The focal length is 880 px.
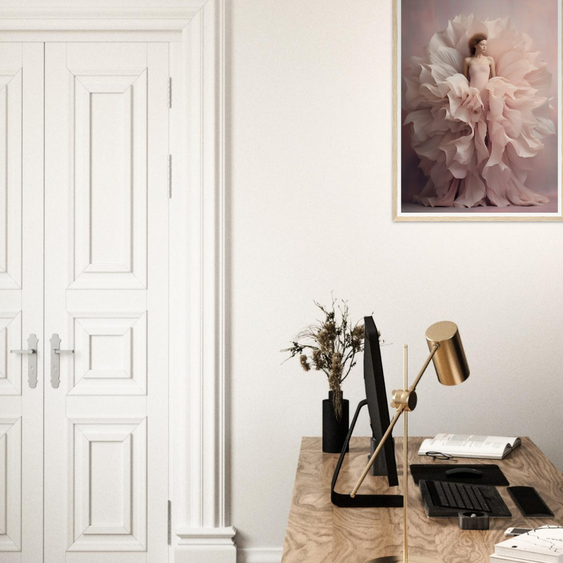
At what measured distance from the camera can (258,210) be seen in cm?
389

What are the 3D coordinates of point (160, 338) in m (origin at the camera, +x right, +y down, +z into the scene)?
(-0.54, 0.26, 4.00)

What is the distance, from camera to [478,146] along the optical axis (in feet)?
12.5

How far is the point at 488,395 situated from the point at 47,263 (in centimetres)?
206

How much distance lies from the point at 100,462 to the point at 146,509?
0.97ft

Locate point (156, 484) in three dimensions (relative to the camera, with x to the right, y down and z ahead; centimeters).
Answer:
(-56, 92, 401)

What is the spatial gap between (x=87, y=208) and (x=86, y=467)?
117cm

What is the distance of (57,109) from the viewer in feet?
13.1

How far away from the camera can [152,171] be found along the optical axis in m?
4.00

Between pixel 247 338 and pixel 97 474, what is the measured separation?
0.92 metres

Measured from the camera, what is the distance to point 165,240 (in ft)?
13.1

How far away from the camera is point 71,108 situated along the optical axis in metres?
4.00

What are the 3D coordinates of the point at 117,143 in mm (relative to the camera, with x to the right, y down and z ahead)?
(-734, -618, 4001)

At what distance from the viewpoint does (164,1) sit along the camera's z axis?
12.7 feet

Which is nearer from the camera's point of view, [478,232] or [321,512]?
[321,512]

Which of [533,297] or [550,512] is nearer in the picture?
[550,512]

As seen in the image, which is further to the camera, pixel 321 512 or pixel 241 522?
pixel 241 522

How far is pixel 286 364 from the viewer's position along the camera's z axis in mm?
3911

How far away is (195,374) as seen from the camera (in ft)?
12.8

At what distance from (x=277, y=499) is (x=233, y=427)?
1.23 ft

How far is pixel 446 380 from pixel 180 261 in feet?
7.42
